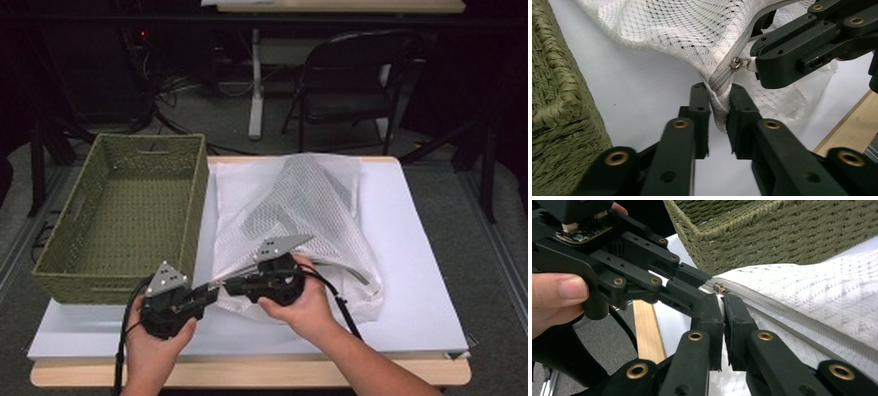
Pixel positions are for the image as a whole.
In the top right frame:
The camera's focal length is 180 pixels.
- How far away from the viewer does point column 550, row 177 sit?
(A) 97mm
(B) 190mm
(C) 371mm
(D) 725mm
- A
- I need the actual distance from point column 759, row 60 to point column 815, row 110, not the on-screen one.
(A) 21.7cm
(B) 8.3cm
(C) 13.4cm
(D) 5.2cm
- A
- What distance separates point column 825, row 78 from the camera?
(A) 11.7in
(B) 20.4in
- A
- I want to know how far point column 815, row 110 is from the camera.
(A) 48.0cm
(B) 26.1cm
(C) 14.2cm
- B
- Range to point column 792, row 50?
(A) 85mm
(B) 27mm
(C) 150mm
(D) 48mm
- A
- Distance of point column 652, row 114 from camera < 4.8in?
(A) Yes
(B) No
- B
